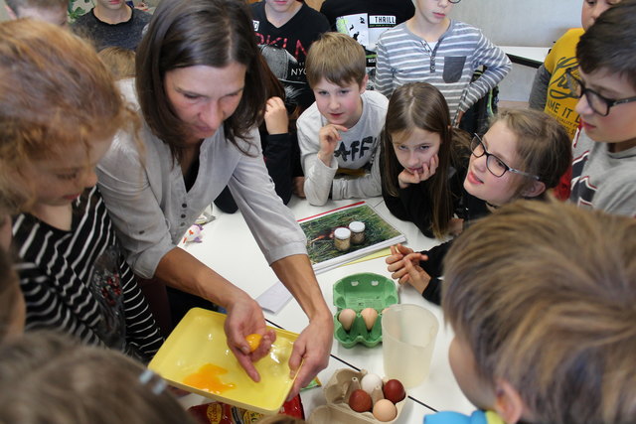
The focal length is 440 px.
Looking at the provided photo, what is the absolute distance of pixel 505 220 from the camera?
0.55 m

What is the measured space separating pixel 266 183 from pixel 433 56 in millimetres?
1327

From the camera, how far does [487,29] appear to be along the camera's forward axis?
13.4ft

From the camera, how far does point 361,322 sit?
3.69 feet

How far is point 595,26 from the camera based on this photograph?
1.02m

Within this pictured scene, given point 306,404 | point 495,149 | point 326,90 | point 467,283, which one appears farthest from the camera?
point 326,90

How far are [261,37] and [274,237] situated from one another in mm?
1450

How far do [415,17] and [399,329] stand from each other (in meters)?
1.72

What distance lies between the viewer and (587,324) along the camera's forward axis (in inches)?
16.6

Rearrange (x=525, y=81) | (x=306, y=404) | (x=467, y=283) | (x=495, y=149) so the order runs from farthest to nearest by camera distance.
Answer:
1. (x=525, y=81)
2. (x=495, y=149)
3. (x=306, y=404)
4. (x=467, y=283)

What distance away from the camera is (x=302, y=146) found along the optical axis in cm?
184

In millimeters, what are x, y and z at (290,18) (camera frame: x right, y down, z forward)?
(-142, -1005, 2281)

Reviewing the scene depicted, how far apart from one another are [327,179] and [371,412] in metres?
0.92

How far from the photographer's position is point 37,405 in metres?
0.29

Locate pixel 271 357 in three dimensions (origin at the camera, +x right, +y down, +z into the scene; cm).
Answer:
(-10, 32, 96)

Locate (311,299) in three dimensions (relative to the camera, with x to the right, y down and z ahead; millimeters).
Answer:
(-17, 226, 1136)

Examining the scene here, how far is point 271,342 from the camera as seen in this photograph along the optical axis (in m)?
0.98

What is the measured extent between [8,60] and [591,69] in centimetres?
114

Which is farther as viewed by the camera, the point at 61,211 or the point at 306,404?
the point at 306,404

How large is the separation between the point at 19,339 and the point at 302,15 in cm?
226

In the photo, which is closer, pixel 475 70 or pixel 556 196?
pixel 556 196

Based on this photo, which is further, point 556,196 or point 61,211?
point 556,196

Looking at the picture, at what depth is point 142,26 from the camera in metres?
2.52
